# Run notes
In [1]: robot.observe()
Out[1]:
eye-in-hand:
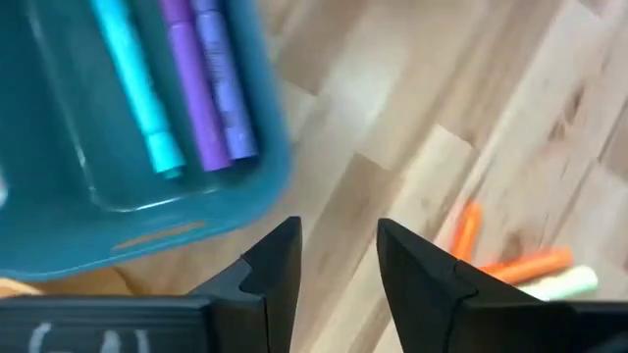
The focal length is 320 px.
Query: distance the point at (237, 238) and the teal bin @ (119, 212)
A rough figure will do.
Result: Roughly 76 mm in a straight line.
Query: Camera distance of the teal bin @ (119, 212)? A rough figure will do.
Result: Its depth is about 198 mm.
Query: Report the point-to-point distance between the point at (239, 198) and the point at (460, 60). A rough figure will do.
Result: ~189 mm
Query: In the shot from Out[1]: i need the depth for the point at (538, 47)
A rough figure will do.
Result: Its depth is about 243 mm.
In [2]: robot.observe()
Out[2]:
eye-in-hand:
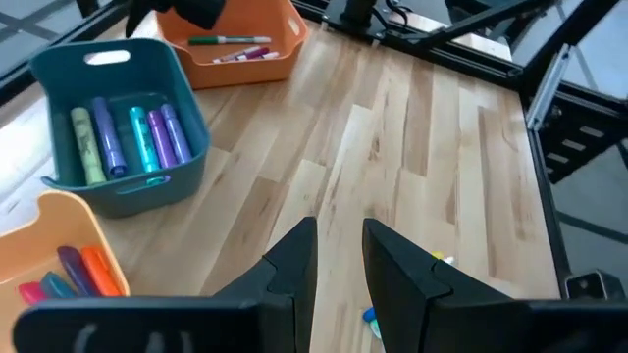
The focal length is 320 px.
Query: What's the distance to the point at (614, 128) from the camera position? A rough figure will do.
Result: Maybe 632 mm.
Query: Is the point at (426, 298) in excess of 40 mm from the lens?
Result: yes
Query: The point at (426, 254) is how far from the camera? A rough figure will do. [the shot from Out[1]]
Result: 78 mm from the camera.
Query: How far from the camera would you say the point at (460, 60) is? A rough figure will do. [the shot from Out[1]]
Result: Estimated at 235 mm.
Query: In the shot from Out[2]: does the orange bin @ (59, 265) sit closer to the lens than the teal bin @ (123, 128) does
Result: yes
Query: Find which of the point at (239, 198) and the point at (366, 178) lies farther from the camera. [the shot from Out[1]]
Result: The more distant is the point at (366, 178).
